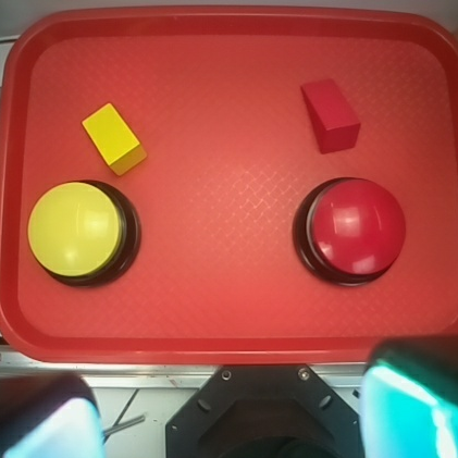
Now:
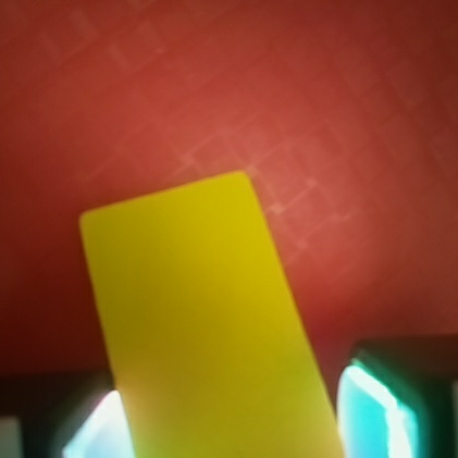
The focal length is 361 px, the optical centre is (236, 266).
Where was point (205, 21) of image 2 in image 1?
[125, 71]
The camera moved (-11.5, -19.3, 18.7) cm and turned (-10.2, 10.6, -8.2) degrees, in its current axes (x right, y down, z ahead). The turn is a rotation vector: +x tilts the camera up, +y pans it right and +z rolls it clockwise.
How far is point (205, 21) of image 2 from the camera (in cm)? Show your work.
In image 1: (125, 71)
Lens distortion: too large to triangulate
Depth ≈ 6.6 cm
